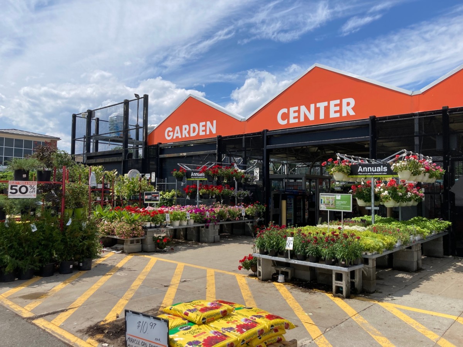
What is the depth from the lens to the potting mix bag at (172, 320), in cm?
373.2
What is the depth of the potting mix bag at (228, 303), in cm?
425.4
